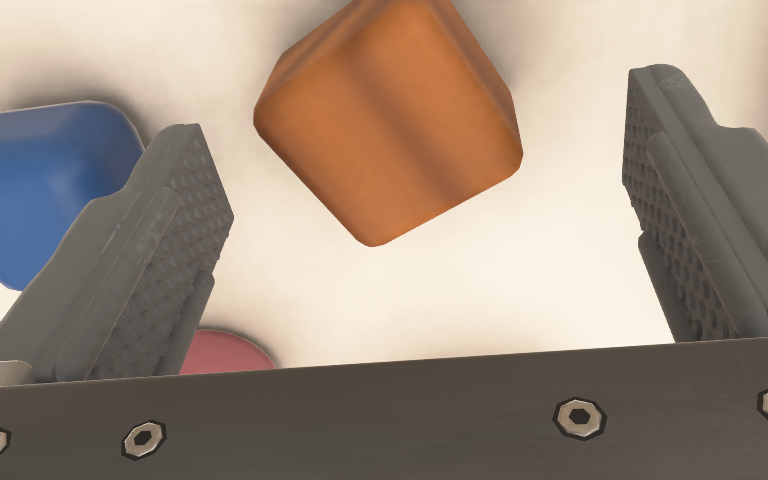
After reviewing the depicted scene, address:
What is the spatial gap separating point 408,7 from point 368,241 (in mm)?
61

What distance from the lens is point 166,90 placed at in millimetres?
190

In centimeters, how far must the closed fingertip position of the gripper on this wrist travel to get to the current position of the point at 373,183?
1.3

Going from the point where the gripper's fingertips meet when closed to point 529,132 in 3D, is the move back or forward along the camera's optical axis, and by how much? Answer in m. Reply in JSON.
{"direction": "forward", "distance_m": 0.039}

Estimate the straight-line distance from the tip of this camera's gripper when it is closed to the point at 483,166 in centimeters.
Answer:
1.7

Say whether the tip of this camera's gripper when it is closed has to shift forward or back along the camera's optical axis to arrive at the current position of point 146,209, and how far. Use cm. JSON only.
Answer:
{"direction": "back", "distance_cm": 2.9}

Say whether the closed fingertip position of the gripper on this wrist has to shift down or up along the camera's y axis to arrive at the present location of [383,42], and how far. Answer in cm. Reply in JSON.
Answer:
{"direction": "up", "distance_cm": 2.0}

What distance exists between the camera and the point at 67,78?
0.190 meters

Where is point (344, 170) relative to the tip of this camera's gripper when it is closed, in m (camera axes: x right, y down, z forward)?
(-0.016, 0.004, 0.004)

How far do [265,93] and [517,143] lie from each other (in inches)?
2.39

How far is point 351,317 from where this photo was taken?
9.57 inches

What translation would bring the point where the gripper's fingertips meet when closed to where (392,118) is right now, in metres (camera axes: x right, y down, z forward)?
(-0.005, -0.006, -0.005)

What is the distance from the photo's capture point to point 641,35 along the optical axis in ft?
0.562

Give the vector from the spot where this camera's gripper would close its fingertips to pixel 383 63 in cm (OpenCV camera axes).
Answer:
(-0.7, -1.7, -1.3)

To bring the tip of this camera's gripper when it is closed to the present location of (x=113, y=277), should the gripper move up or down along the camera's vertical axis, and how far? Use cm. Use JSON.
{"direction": "down", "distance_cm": 2.7}

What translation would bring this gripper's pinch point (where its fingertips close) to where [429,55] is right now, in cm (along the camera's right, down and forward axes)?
(0.3, -1.8, -1.5)

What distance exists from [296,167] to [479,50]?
0.055 metres

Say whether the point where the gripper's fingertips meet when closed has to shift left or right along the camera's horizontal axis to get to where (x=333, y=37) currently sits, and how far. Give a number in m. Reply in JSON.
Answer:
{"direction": "left", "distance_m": 0.018}

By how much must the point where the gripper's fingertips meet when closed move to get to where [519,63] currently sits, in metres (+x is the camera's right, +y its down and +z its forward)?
(0.031, -0.027, 0.026)

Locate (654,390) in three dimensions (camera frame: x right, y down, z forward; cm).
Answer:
(2.5, 1.4, 6.1)
